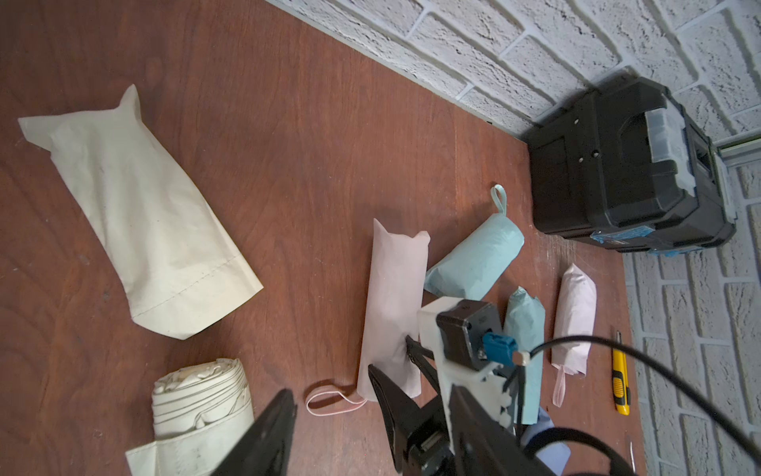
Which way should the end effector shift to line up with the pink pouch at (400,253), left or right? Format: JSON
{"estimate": "right"}

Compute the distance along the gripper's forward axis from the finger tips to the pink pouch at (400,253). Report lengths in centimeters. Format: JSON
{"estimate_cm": 18.6}

